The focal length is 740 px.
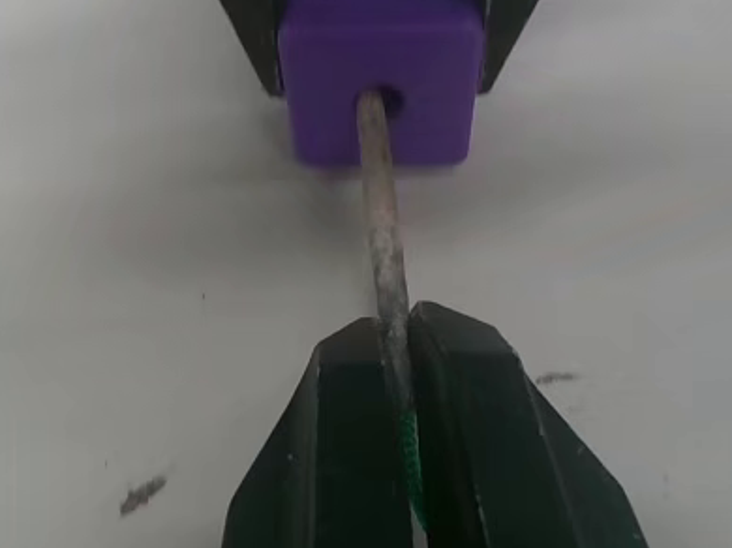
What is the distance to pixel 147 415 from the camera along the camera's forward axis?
110 mm

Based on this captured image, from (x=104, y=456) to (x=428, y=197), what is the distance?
66 mm

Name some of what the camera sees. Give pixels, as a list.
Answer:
- lace (381, 224)

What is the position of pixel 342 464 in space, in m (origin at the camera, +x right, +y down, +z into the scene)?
(-0.002, 0.017, 0.066)

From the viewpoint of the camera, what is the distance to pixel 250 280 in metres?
0.119

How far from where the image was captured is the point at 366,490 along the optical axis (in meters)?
0.064

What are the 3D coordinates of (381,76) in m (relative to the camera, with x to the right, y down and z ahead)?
(0.002, -0.030, 0.112)

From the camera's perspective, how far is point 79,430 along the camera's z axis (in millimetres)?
110

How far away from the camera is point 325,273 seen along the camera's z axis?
0.390ft

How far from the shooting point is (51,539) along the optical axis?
0.336 feet

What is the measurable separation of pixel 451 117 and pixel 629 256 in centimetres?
3.5

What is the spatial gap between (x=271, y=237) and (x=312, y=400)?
54 millimetres

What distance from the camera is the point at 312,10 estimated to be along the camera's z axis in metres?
0.107

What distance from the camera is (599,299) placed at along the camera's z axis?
0.115m

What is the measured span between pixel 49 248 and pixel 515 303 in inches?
3.11

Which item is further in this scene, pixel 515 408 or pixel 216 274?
pixel 216 274
